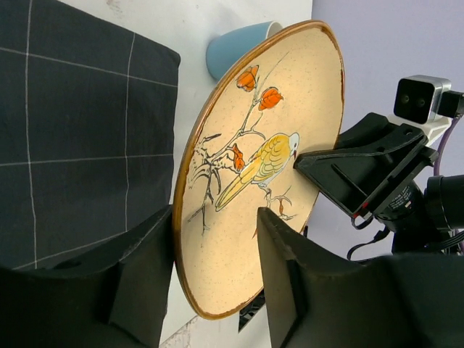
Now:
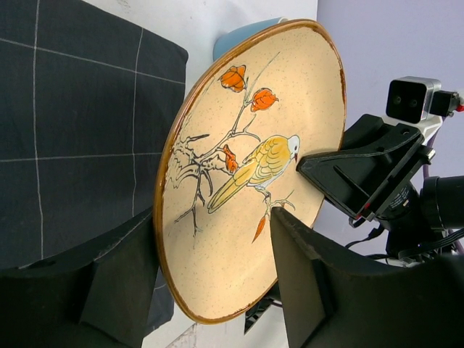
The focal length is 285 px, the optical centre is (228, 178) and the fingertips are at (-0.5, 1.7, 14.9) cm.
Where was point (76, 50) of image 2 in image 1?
[68, 55]
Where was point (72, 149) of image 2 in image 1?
[64, 153]
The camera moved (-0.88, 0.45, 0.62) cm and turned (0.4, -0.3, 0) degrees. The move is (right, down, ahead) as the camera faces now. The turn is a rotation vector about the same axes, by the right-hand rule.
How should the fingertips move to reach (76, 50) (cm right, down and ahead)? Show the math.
Match in image 1: (68, 55)
Lens distortion: small
With the camera's turn undone = (68, 55) rotated by (-0.4, 0.3, 0) degrees = (70, 58)
Disparity in y = 58 − 50 = 8 px, too small to triangulate
Depth ≈ 24.6 cm
Right of the camera ≈ -13.4 cm
Down from the camera ≈ -11.2 cm
Offset = (right, down, depth) − fingertips = (-13.4, -11.2, 24.6) − (-0.5, 1.7, 14.9) = (-12.9, -12.9, 9.7) cm
Between the fingers? no
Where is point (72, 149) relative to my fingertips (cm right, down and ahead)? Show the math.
Match in image 1: (64, 153)
Lens distortion: small
With the camera's turn undone = (64, 153) rotated by (-0.4, 0.3, 0) degrees = (66, 155)
Disparity in x = 66 − 72 = -6 px, too small to triangulate
Depth ≈ 25.5 cm
Right of the camera ≈ -14.2 cm
Down from the camera ≈ -2.6 cm
Offset = (right, down, depth) − fingertips = (-14.2, -2.6, 25.5) − (-0.5, 1.7, 14.9) = (-13.7, -4.3, 10.6) cm
Between the fingers? no
